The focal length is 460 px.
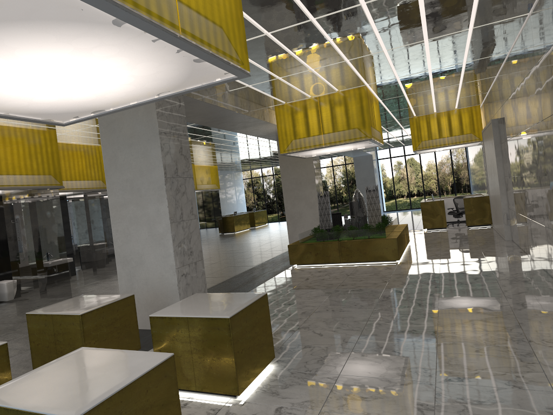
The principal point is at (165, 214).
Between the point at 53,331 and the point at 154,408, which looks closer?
the point at 154,408

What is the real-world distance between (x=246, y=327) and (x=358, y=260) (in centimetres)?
1079

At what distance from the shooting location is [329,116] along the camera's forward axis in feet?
51.4

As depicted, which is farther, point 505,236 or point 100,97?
point 505,236

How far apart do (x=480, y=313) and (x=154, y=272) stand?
6.45m

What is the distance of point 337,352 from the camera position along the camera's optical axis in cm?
758

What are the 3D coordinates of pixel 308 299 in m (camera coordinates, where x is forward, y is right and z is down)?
(11.57, 3.60, 2.14)

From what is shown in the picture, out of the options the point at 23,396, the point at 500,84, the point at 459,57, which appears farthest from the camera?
the point at 500,84

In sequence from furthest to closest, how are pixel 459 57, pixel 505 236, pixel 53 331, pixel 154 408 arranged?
pixel 505 236 → pixel 459 57 → pixel 53 331 → pixel 154 408

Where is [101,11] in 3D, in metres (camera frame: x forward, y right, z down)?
(3.37, -0.45, -1.49)

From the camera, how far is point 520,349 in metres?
6.77

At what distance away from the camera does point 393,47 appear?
438 inches

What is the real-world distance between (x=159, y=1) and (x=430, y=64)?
1261cm

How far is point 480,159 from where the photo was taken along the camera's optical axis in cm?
2693

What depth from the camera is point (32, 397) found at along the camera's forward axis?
405 centimetres

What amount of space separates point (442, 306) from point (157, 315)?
648 cm

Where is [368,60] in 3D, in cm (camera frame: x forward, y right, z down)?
(1200, 533, -402)

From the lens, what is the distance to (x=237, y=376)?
612cm

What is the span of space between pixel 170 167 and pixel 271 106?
7.85 m

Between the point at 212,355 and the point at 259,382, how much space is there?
3.28ft

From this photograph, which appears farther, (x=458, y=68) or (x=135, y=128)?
(x=458, y=68)

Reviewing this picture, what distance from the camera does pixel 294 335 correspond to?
28.8 feet

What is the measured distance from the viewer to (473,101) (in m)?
21.1
